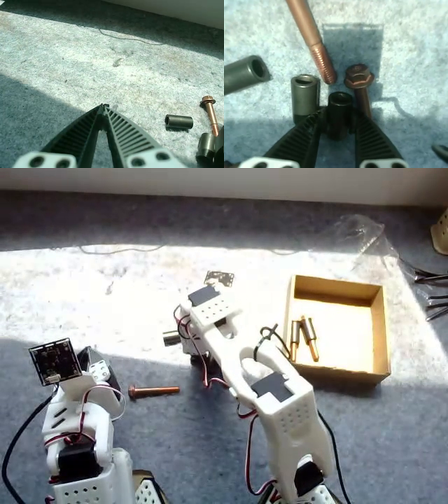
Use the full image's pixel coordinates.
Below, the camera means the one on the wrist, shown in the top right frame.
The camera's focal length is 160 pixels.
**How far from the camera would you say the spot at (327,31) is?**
~3.8 in.

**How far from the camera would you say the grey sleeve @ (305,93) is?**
~4.0 in.

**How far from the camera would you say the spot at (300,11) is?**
~3.3 in.

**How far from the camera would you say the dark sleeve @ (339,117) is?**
~4.3 in.

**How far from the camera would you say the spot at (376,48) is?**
~4.1 in.

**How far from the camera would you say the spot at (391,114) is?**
~5.1 in.

